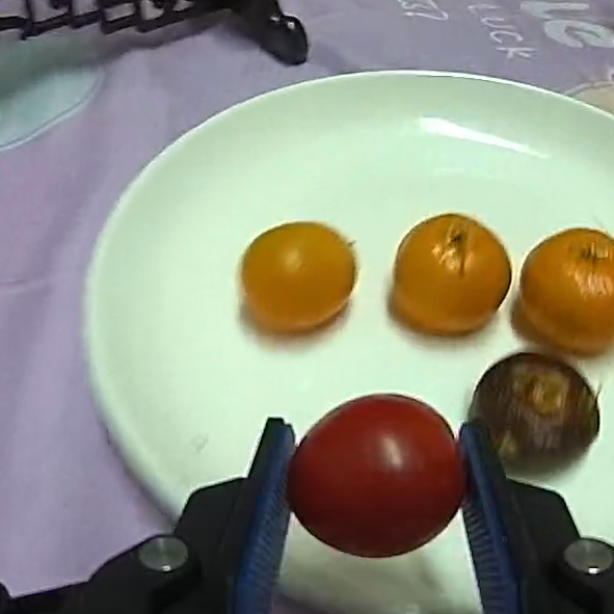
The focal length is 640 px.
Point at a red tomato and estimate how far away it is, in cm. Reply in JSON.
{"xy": [375, 477], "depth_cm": 10.0}
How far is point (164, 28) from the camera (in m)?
0.409
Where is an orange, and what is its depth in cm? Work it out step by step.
Location: (451, 281)
Endpoints: (445, 334), (460, 214)
Size in pixels = sqrt((460 - 445)^2 + (334 - 214)^2) = 121 px
Physical size ≈ 4.1 cm
Distance = focal length * physical size / size in pixels = 640 * 4.1 / 121 = 21.7 cm
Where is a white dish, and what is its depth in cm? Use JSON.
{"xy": [370, 154], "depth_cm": 29.1}
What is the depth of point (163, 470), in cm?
15.0
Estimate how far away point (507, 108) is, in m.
0.300
